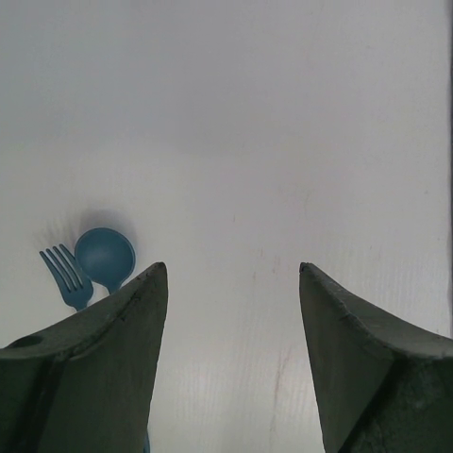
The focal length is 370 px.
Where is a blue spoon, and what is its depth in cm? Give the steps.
Position in the image: (106, 257)
Opposite edges: (81, 236), (128, 275)
Size in pixels = √((128 − 81)² + (275 − 236)²) = 61 px
Real size ≈ 4.2 cm
Depth = focal length × real size / size in pixels = 370 × 4.2 / 61 = 25.5 cm
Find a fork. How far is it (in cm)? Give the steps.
Position in the image: (75, 285)
Opposite edges: (56, 282), (81, 270)
Size in pixels = √((81 − 56)² + (282 − 270)²) = 28 px
Real size ≈ 2.0 cm
Depth = focal length × real size / size in pixels = 370 × 2.0 / 28 = 26.4 cm
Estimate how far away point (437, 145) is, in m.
0.281
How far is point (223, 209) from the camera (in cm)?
27.6
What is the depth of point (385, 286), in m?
0.284
